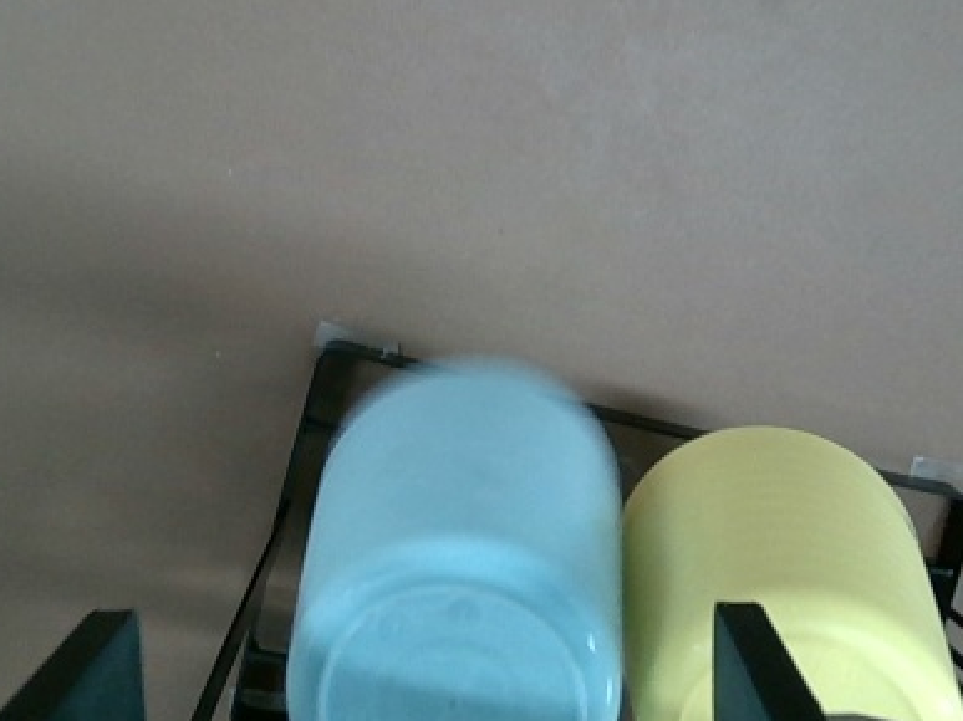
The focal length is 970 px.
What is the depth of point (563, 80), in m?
0.31
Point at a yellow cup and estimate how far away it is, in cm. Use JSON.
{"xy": [765, 515], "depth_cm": 19.4}
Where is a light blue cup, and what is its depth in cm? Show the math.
Location: (454, 670)
Opposite edges: (299, 602), (618, 602)
Span in the image = 618 - 299 = 319 px
Physical span ~ 5.9 cm
Distance from the camera = focal length * physical span / span in the image = 970 * 5.9 / 319 = 17.9 cm
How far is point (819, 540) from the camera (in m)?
0.18
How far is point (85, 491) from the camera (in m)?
0.31
